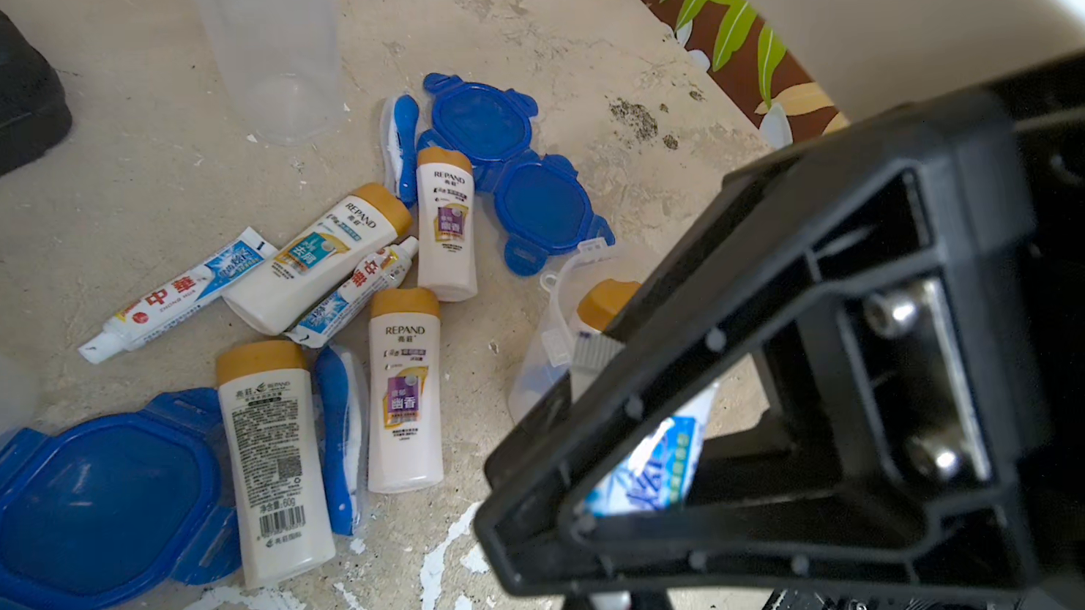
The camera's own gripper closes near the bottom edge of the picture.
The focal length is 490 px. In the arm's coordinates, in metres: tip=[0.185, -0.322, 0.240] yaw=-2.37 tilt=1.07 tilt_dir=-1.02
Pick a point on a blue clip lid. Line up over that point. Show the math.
Blue clip lid: at (107, 516)
Where the gripper would land: (613, 597)
Gap right in the picture: about -0.174 m
Gap up in the picture: about 0.042 m
Picture right, in the arm's axes = (cos(yaw), sin(yaw)) = (cos(-2.37), sin(-2.37)) = (-0.717, -0.697)
Picture up, in the arm's axes = (-sin(yaw), cos(yaw)) = (0.697, -0.717)
Move = gap right * picture right + gap up * picture up = -0.174 * (-0.717, -0.697) + 0.042 * (0.697, -0.717) = (0.154, 0.091) m
New position = tip + move = (0.185, -0.322) + (0.154, 0.091) = (0.339, -0.231) m
Distance to move = sqrt(0.154^2 + 0.091^2) = 0.179 m
Lined up before the move (within 0.02 m)? 0.179 >= 0.02, so no
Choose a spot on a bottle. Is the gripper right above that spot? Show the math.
Bottle: at (263, 379)
Where the gripper would land: (613, 597)
Gap right in the picture: about -0.128 m
Gap up in the picture: about 0.109 m
Picture right, in the arm's axes = (cos(yaw), sin(yaw)) = (cos(-2.37), sin(-2.37)) = (-0.717, -0.697)
Picture up, in the arm's axes = (-sin(yaw), cos(yaw)) = (0.697, -0.717)
Move = gap right * picture right + gap up * picture up = -0.128 * (-0.717, -0.697) + 0.109 * (0.697, -0.717) = (0.168, 0.011) m
New position = tip + move = (0.185, -0.322) + (0.168, 0.011) = (0.353, -0.311) m
Distance to move = sqrt(0.168^2 + 0.011^2) = 0.168 m
Lined up (within 0.02 m)? 0.168 >= 0.02, so no
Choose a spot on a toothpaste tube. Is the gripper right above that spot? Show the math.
Toothpaste tube: at (200, 284)
Where the gripper would land: (613, 597)
Gap right in the picture: about -0.179 m
Gap up in the picture: about 0.162 m
Picture right, in the arm's axes = (cos(yaw), sin(yaw)) = (cos(-2.37), sin(-2.37)) = (-0.717, -0.697)
Picture up, in the arm's axes = (-sin(yaw), cos(yaw)) = (0.697, -0.717)
Move = gap right * picture right + gap up * picture up = -0.179 * (-0.717, -0.697) + 0.162 * (0.697, -0.717) = (0.241, 0.009) m
New position = tip + move = (0.185, -0.322) + (0.241, 0.009) = (0.426, -0.313) m
Distance to move = sqrt(0.241^2 + 0.009^2) = 0.241 m
Lined up (within 0.02 m)? 0.241 >= 0.02, so no
